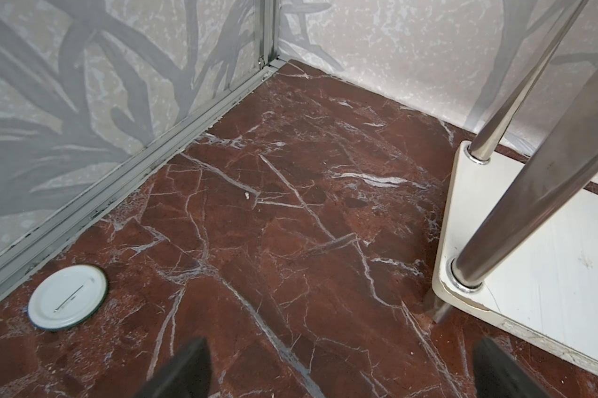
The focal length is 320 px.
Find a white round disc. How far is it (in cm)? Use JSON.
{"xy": [68, 294], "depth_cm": 24.1}
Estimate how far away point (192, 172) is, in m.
0.35
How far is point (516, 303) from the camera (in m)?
0.25
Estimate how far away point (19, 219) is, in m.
0.30
